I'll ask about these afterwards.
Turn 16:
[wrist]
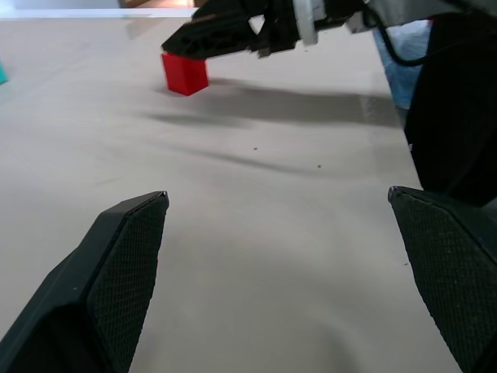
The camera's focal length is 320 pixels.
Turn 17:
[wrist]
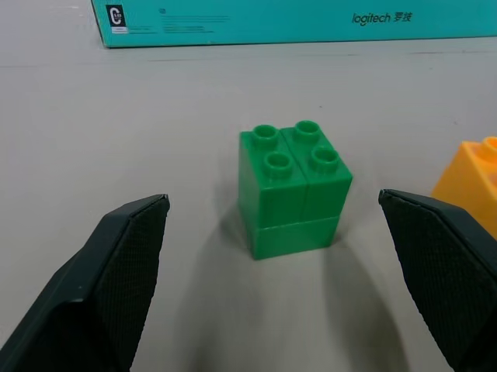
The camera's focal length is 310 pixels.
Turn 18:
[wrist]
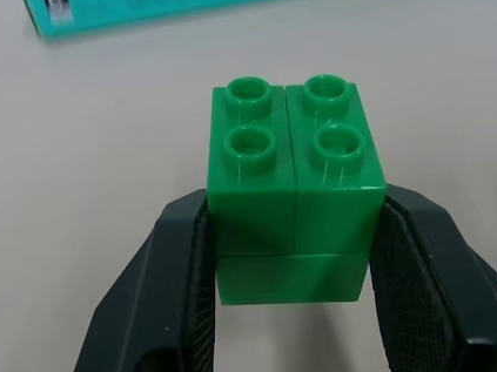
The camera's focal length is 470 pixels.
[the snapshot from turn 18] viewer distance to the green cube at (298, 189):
8.2 centimetres
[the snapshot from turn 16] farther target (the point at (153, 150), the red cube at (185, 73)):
The red cube at (185, 73)
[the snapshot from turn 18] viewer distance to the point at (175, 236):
7.6 centimetres
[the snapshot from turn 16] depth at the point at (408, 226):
9.0 centimetres
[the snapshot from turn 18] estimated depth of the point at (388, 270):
8.4 centimetres
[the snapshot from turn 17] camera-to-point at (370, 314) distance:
9.3 centimetres
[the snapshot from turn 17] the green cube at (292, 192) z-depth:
9.2 centimetres
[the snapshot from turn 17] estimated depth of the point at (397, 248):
9.2 centimetres
